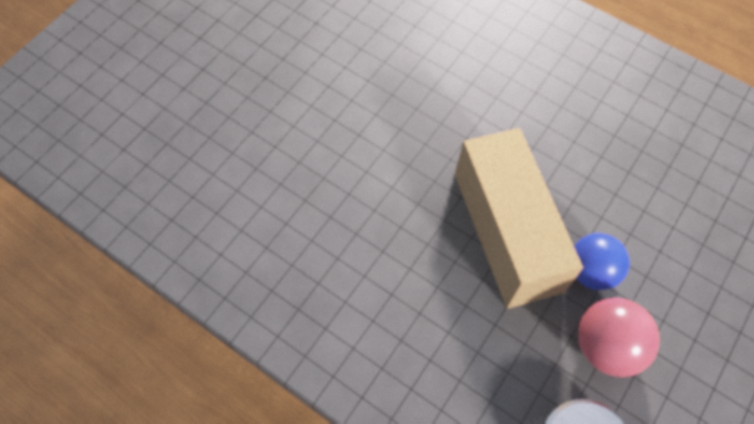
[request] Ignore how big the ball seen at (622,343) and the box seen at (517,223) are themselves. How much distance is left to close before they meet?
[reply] ~30 mm.
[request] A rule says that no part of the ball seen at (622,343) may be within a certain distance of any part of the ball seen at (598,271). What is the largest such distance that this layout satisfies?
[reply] ~15 mm.
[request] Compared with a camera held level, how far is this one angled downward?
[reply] ~65 degrees.
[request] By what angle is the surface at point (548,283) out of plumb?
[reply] ~1 degree.
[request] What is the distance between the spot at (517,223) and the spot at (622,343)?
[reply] ~143 mm.
